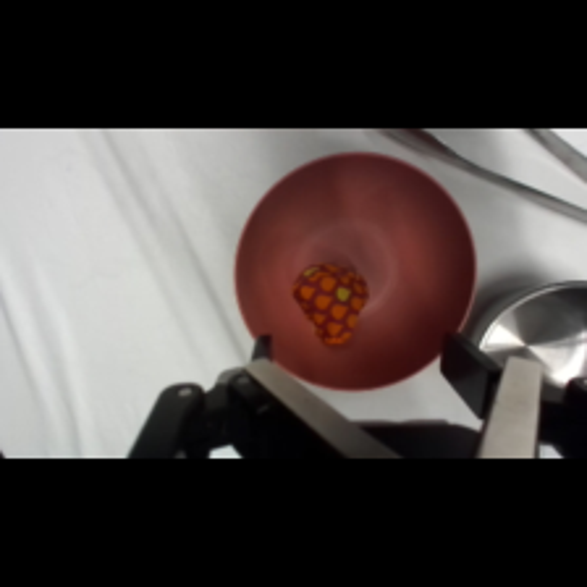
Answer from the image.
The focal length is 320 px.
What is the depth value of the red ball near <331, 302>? 27.7 cm
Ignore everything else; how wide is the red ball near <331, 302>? 5.8 cm
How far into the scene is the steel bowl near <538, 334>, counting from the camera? 27.8 cm
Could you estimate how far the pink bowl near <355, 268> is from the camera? 28.5 cm
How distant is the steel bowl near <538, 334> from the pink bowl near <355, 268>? 17.0 cm
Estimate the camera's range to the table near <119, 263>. 30.8 cm
